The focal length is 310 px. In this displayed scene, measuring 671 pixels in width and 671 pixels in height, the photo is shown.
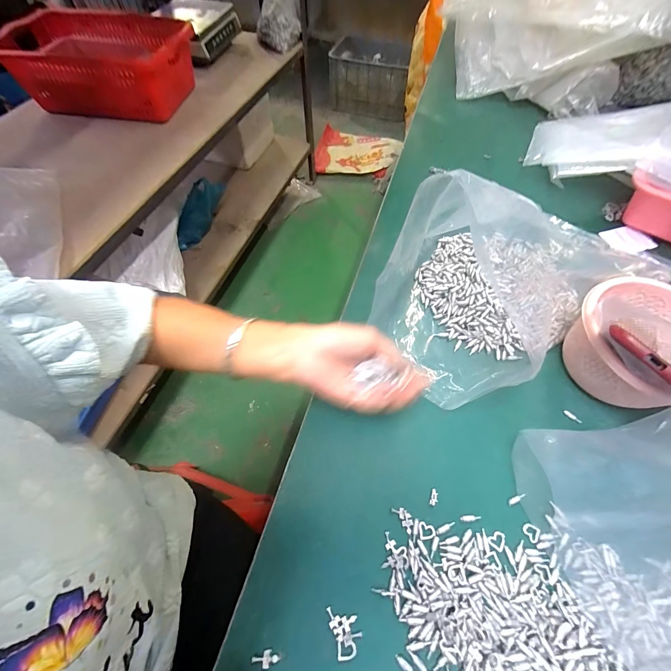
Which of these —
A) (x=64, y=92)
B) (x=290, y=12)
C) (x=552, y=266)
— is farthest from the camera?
(x=290, y=12)

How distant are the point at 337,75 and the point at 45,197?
5.993 ft

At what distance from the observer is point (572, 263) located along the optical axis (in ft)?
1.59

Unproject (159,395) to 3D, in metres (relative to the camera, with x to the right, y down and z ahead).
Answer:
(-0.631, 0.213, 1.107)

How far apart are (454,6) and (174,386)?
133.3 cm

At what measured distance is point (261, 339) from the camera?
290 mm

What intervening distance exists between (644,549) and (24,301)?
54.7 centimetres

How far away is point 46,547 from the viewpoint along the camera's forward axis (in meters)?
0.17

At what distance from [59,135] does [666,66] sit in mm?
1563

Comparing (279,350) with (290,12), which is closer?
(279,350)

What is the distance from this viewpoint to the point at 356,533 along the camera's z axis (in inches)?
11.58

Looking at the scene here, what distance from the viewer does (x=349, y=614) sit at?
264 millimetres

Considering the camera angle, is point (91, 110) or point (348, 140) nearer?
point (91, 110)

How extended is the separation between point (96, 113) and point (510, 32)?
42.86 inches

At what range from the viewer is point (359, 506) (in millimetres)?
306

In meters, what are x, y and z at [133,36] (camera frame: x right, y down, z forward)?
(-0.567, -0.840, 0.871)

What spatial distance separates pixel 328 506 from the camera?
30.6 cm

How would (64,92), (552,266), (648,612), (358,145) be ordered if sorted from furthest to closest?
(358,145)
(64,92)
(552,266)
(648,612)

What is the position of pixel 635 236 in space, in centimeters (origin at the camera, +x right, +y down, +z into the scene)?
(50.5, -16.7, 52.1)

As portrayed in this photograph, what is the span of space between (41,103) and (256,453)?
48.02 inches

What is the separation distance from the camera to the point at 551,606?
0.27 meters

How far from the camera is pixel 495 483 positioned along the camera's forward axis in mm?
321

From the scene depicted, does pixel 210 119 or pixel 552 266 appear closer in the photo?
pixel 552 266
